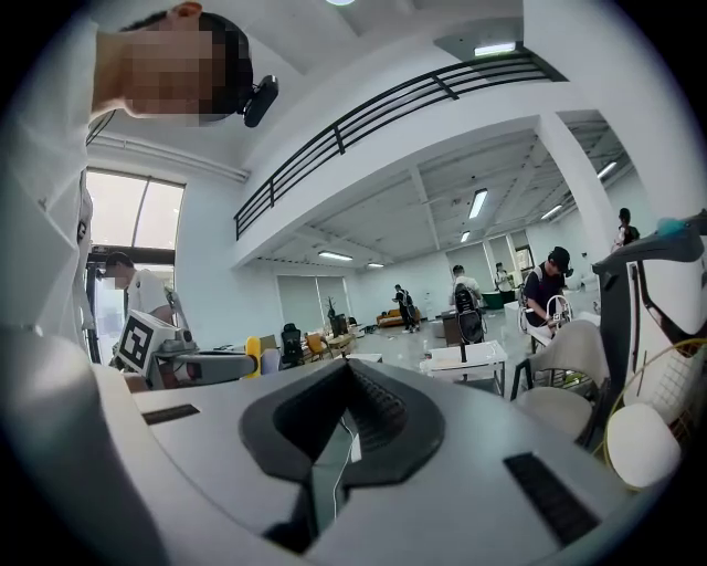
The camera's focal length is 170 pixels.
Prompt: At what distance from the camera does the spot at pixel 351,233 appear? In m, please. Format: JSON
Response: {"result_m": 3.32}

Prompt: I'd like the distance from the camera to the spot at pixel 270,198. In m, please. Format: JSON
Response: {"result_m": 2.74}

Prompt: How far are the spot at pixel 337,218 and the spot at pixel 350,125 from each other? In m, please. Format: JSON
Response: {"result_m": 1.46}

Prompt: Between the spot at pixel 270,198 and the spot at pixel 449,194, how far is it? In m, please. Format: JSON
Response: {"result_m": 3.13}

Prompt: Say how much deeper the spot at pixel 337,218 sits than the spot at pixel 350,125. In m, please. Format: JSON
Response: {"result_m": 1.00}

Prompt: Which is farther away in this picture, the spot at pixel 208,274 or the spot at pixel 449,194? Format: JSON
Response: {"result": "spot at pixel 208,274"}

